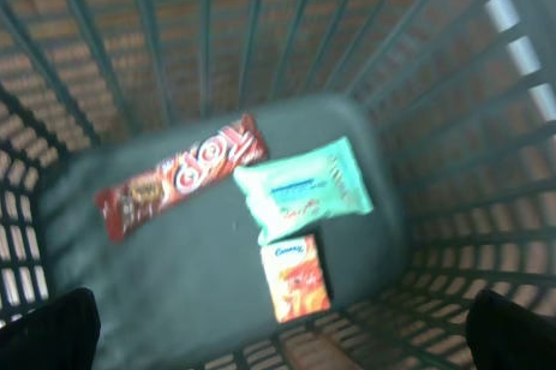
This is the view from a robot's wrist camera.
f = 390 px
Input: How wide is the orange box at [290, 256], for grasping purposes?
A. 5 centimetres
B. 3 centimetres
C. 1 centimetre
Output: A. 5 centimetres
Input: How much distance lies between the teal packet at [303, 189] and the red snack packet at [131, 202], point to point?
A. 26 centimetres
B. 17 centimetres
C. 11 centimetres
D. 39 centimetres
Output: B. 17 centimetres
